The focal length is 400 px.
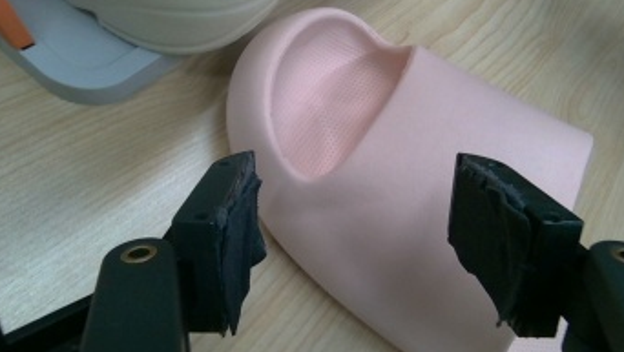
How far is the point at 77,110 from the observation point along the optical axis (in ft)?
0.521

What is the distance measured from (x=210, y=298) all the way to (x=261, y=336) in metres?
0.091

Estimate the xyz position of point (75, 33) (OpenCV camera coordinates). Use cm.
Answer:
(-9.6, -5.8, 16.0)

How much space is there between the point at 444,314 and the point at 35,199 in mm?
153

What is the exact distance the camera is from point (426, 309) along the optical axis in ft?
0.477

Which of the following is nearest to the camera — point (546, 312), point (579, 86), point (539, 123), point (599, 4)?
point (546, 312)

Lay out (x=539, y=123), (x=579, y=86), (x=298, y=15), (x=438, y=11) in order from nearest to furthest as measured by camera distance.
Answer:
(x=539, y=123)
(x=298, y=15)
(x=438, y=11)
(x=579, y=86)

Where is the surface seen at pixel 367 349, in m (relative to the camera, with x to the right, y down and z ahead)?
(0.024, 0.073, 0.167)

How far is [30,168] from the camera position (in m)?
0.145

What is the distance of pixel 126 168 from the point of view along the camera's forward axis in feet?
0.517

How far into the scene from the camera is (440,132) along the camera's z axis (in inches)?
5.52

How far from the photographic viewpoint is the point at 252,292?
0.158m

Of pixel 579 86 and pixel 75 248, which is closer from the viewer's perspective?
pixel 75 248

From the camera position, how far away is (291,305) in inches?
6.37

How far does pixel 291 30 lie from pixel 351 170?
6.3cm

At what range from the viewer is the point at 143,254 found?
7.1 centimetres

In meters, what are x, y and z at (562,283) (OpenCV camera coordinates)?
(0.047, 0.020, 0.073)

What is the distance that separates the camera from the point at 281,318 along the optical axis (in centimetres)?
15.9

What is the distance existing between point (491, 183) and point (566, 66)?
0.950 feet

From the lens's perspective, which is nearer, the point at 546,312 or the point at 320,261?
the point at 546,312

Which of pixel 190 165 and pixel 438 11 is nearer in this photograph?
pixel 190 165

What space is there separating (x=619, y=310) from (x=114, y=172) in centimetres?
15.9

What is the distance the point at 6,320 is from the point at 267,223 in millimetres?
91
